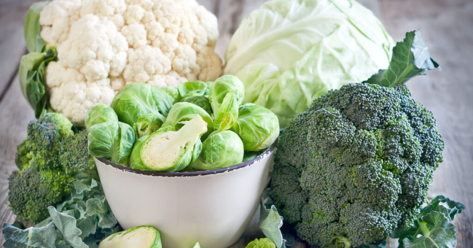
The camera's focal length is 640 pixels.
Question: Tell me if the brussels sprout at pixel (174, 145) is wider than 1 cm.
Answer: Yes

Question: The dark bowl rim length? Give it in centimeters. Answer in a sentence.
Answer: That's around 12.7 cm.

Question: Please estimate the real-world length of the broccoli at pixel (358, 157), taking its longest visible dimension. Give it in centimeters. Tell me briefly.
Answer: About 17.2 cm.

